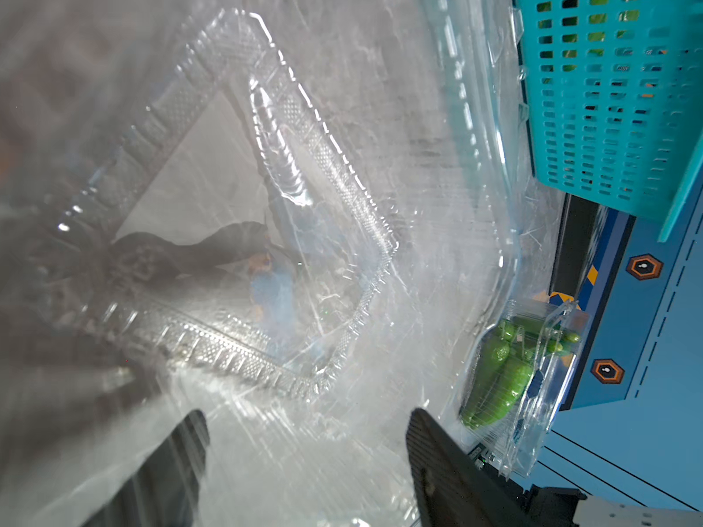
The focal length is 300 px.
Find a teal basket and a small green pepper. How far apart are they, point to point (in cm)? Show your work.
Teal basket: at (635, 66), depth ≈ 17.5 cm
Small green pepper: at (517, 371), depth ≈ 30.5 cm
Gap in the image plane ≈ 21.6 cm
Depth gap = 30.5 − 17.5 = 13.0 cm
Distance = √(gap in the image plane² + depth gap²) = √(21.6² + 13.0²) = 25.2 cm
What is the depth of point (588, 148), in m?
0.242
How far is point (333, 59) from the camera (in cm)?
11.4
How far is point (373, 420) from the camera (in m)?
0.209
